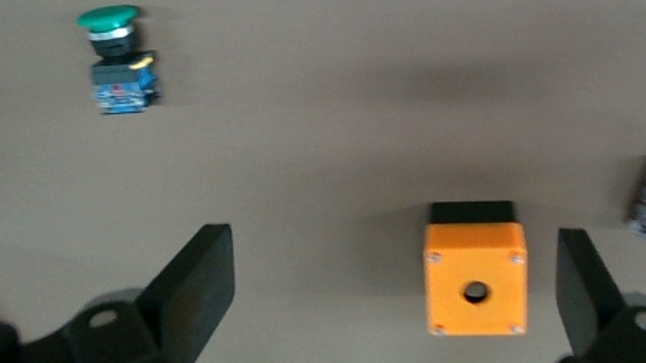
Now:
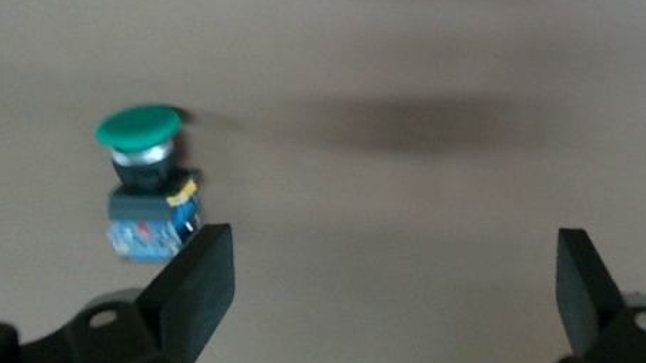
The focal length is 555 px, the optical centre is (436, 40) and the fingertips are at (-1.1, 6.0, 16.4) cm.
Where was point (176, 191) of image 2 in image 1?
[137, 61]
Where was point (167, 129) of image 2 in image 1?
[127, 16]
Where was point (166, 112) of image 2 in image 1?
[127, 7]
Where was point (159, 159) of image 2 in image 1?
[122, 36]
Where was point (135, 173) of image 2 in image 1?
[105, 46]
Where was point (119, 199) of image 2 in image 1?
[97, 68]
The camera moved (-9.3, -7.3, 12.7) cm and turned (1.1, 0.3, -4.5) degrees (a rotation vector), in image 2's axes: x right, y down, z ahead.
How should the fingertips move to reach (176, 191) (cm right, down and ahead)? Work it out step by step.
Match in image 1: (137, 61)
Lens distortion: small
Corrected for the turn = (137, 61) rotated by (-1.1, -0.3, 4.5) degrees = (132, 48)
Shift in y = 48 - 191 = -143 px
Pixels from centre = 48 - 40 = 8 px
Depth = (focal length × move down - pixels from centre × move ahead) / shift = (555 × (-7.3) - 8 × 12.7) / (-143) = (-4051.5 - 101.6) / (-143) = -4153.1 / (-143) = 29.0 cm
Right of the camera = (x - centre x) × depth / focal length = (176 - 436) × 29.0 / 555 = -13.6 cm
Down from the camera = (y - centre y) × depth / focal length = (191 - 40) × 29.0 / 555 = 7.9 cm
Offset = (right, down, depth) - fingertips = (-13.6, 7.9, 29.0) - (-1.1, 6.0, 16.4) = (-12.5, 1.9, 12.6) cm
Would closing now pinch that exact spot? no
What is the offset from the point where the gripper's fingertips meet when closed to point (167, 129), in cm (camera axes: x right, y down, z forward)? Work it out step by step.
Match in image 1: (127, 16)
Lens distortion: small
Corrected for the turn = (127, 16) rotated by (-1.1, -0.3, 4.5) degrees = (126, 2)
Shift in y = 2 - 129 = -127 px
Pixels from centre = 2 - 40 = -38 px
Depth = (focal length × move down - pixels from centre × move ahead) / shift = (555 × (-7.3) - (-38) × 12.7) / (-127) = (-4051.5 - (-482.6)) / (-127) = -3568.9 / (-127) = 28.1 cm
Right of the camera = (x - centre x) × depth / focal length = (167 - 436) × 28.1 / 555 = -13.6 cm
Down from the camera = (y - centre y) × depth / focal length = (129 - 40) × 28.1 / 555 = 4.5 cm
Offset = (right, down, depth) - fingertips = (-13.6, 4.5, 28.1) - (-1.1, 6.0, 16.4) = (-12.5, -1.5, 11.7) cm
Would closing now pinch that exact spot? no
